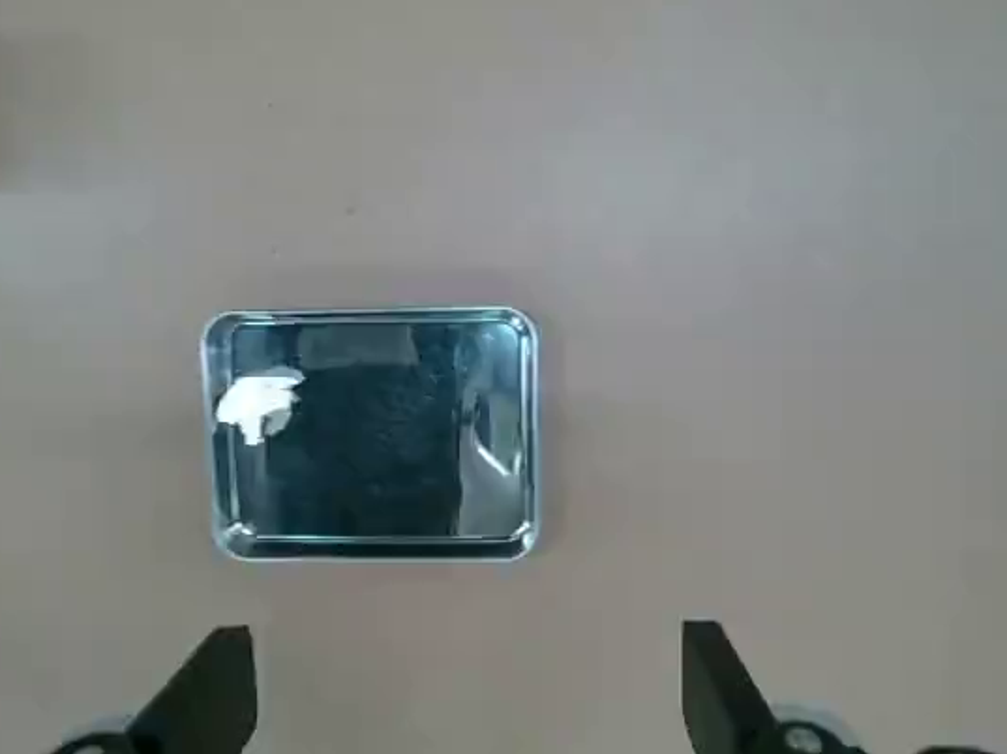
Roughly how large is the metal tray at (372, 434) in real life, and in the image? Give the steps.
Actual size ≈ 26.9 cm
Opposite edges: (209, 435), (537, 432)
Apparent size = √((537 - 209)² + (435 - 432)²) = 328 px
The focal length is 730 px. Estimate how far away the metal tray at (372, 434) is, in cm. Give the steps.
Distance from the camera = focal length × actual size / apparent size = 730 × 26.9 / 328 = 59.9 cm
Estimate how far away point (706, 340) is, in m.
0.57
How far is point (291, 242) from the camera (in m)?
0.58
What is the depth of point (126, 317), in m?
0.59
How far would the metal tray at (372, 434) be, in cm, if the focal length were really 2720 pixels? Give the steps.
Distance from the camera = focal length × actual size / apparent size = 2720 × 26.9 / 328 = 223.1 cm
